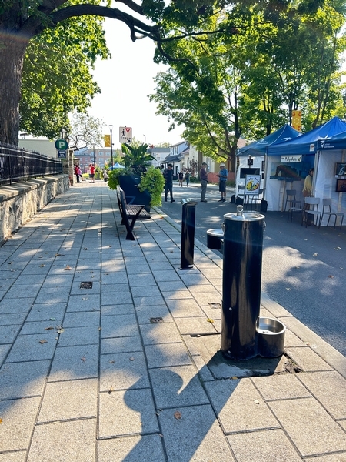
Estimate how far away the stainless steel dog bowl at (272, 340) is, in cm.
311.9
